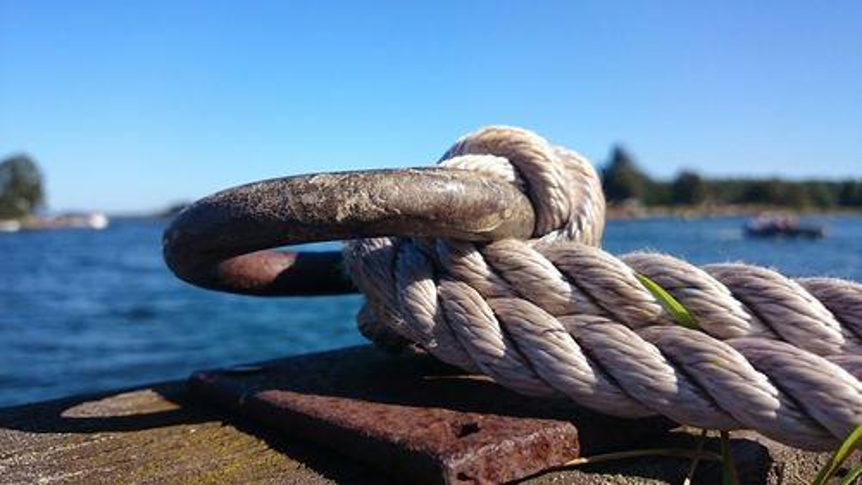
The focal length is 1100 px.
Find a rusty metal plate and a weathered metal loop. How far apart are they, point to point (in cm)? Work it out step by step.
Rusty metal plate: pixel (416, 416), depth ~ 29.1 cm
Weathered metal loop: pixel (324, 216), depth ~ 28.5 cm
Offset across the image ~ 5.8 cm
Depth offset = 29.1 - 28.5 = 0.6 cm
Distance = sqrt(offset across the image**2 + depth offset**2) = sqrt(5.8**2 + 0.6**2) = 5.8 cm
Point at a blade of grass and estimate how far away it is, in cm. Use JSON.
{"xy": [669, 302], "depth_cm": 28.6}
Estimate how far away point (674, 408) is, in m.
0.273
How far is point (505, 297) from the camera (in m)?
0.312
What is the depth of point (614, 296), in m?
0.296
